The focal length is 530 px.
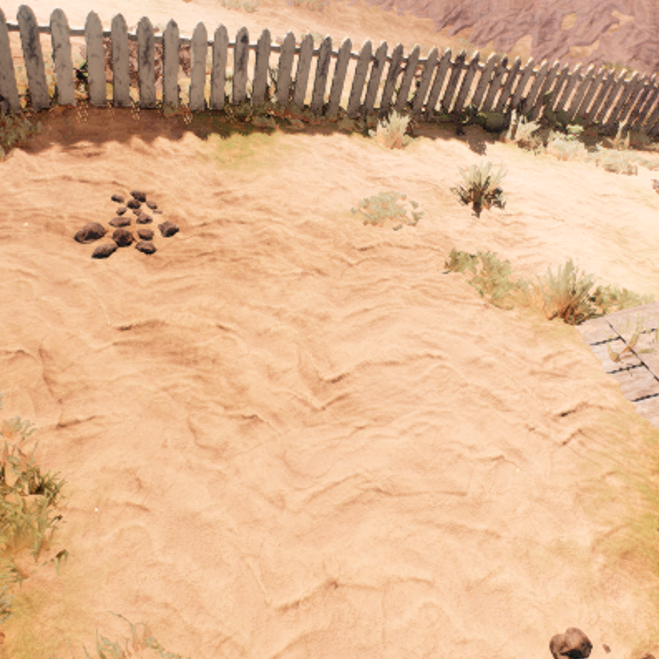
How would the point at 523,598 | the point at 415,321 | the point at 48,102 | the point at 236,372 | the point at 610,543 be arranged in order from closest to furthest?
the point at 523,598, the point at 610,543, the point at 236,372, the point at 415,321, the point at 48,102

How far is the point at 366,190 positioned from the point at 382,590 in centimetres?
374

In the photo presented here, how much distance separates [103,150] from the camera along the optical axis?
489 cm

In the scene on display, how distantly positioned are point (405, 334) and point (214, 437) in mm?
1471

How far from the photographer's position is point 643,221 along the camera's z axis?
6.20 metres

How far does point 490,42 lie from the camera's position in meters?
11.5

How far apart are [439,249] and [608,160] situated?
180 inches

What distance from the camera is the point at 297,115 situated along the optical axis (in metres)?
6.15

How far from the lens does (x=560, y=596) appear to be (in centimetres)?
246

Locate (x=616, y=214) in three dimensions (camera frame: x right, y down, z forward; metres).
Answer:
(3.36, -1.35, 6.22)

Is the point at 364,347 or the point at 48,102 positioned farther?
the point at 48,102

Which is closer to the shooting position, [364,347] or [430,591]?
[430,591]

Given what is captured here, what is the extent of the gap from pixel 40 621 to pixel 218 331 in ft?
6.34

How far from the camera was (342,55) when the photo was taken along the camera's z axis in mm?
6145

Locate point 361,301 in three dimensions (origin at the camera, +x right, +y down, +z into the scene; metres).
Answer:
(0.23, -0.21, 3.91)

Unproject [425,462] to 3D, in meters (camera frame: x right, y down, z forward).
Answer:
(0.53, 0.73, 2.94)

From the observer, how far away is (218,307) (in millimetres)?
3778

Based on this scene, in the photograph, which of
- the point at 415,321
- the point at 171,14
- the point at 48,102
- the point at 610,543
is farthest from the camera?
the point at 171,14

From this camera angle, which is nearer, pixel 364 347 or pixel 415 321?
pixel 364 347

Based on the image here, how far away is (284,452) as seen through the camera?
9.81 ft

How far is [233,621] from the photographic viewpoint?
225 cm

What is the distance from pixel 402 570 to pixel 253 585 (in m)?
0.72

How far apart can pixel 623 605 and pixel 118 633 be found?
2.22 meters
